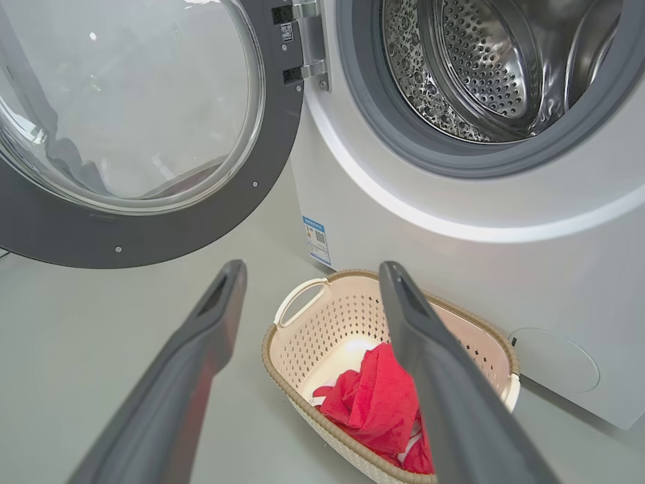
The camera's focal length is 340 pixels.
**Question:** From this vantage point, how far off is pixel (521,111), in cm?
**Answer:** The camera is separated from pixel (521,111) by 63.8 centimetres.

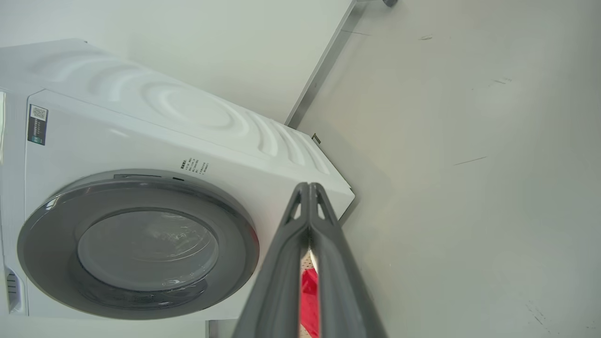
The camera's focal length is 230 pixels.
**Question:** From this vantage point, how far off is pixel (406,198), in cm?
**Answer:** The camera is separated from pixel (406,198) by 50.9 centimetres.

